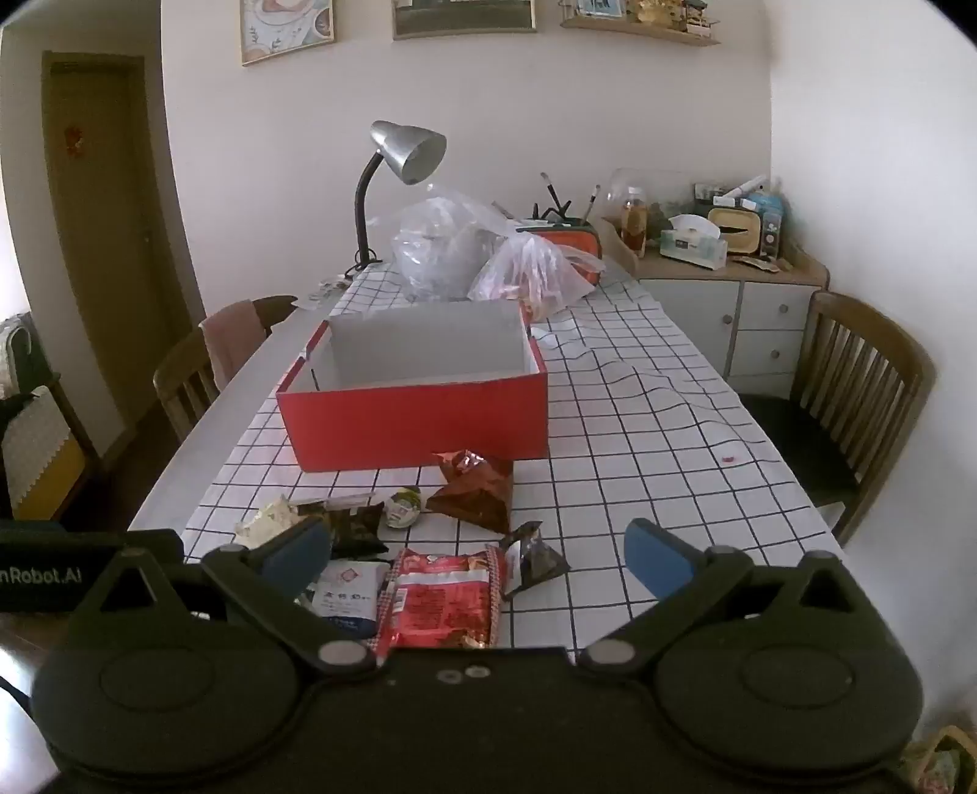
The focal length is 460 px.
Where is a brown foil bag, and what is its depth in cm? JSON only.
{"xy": [474, 489], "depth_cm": 40.0}
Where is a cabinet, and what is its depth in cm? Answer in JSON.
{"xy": [733, 306], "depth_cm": 99.0}
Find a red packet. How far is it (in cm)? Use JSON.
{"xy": [443, 599], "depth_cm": 31.8}
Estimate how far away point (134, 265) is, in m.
2.00
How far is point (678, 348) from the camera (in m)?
0.69
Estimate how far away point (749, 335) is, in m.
1.03
